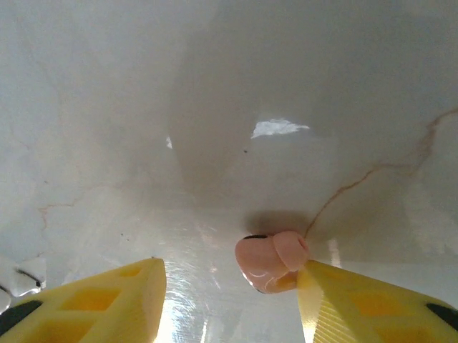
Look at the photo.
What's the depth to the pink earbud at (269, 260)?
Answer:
8.3 centimeters
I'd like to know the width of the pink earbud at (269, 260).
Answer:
2.1 centimeters
